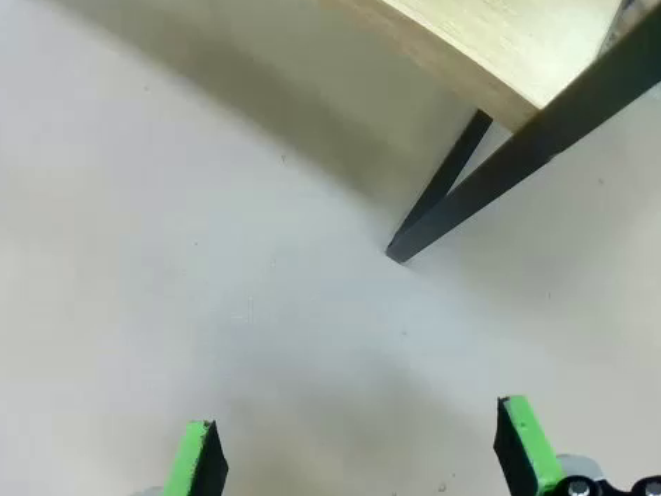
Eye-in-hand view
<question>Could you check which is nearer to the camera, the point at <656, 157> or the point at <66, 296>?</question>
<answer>The point at <66, 296> is nearer.</answer>
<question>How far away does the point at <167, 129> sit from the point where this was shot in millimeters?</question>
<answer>It's 270 mm away.</answer>
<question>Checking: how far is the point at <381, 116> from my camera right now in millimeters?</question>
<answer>I'd estimate 283 mm.</answer>
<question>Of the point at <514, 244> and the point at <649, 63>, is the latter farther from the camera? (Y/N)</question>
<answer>N</answer>
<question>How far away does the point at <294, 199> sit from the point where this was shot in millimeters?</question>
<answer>Close to 269 mm.</answer>
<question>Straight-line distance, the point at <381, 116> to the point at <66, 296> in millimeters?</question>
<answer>The distance is about 203 mm.</answer>
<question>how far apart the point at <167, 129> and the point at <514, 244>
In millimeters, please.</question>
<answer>It comes to 208 mm.</answer>
